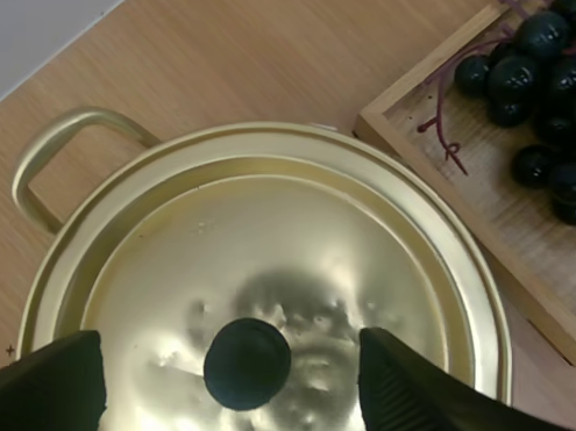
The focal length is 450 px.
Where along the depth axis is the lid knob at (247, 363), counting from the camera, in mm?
The camera is 129 mm from the lid knob at (247, 363).
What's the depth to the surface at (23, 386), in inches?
Roughly 3.1 in from the viewpoint.
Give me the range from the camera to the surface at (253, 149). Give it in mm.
The surface at (253, 149) sits about 170 mm away.
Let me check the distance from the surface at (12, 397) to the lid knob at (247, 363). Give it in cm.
approx 6.6 cm
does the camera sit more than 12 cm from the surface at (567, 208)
yes
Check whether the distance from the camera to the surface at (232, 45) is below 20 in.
yes
